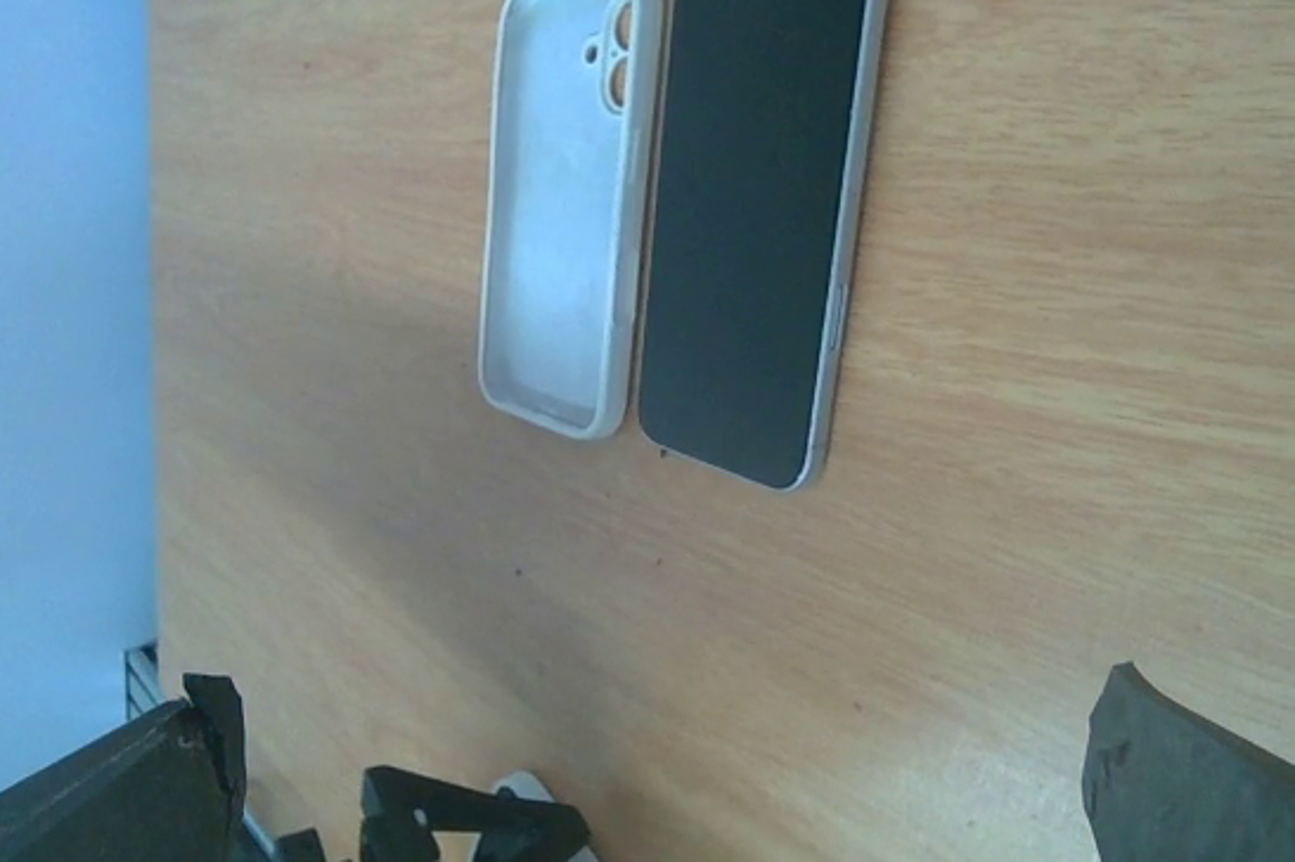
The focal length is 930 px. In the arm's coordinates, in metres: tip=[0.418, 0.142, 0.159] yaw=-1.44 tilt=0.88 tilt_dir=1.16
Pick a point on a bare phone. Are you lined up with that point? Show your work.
Bare phone: at (761, 202)
Going straight down, the gripper lands at: (1156, 557)
Offset right in the picture ≈ -0.099 m
Offset up in the picture ≈ 0.087 m
Picture right, in the arm's axes = (cos(yaw), sin(yaw)) = (cos(-1.44), sin(-1.44)) = (0.130, -0.991)
Picture up, in the arm's axes = (-sin(yaw), cos(yaw)) = (0.991, 0.130)
Move = offset right × picture right + offset up × picture up = -0.099 × (0.130, -0.991) + 0.087 × (0.991, 0.130) = (0.073, 0.109) m
Goal = tip + move = (0.418, 0.142) + (0.073, 0.109) = (0.491, 0.251) m
Length of the move = √(0.073² + 0.109²) = 0.131 m
Lined up (within 0.02 m)? 0.131 ≥ 0.02, so no
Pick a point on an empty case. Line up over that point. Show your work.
Empty case: at (569, 202)
Going straight down, the gripper lands at: (1156, 557)
Offset right in the picture ≈ -0.187 m
Offset up in the picture ≈ 0.099 m
Picture right, in the arm's axes = (cos(yaw), sin(yaw)) = (cos(-1.44), sin(-1.44)) = (0.130, -0.991)
Picture up, in the arm's axes = (-sin(yaw), cos(yaw)) = (0.991, 0.130)
Move = offset right × picture right + offset up × picture up = -0.187 × (0.130, -0.991) + 0.099 × (0.991, 0.130) = (0.074, 0.198) m
Goal = tip + move = (0.418, 0.142) + (0.074, 0.198) = (0.492, 0.340) m
Length of the move = √(0.074² + 0.198²) = 0.211 m
Lined up already (within 0.02 m)? 0.211 ≥ 0.02, so no
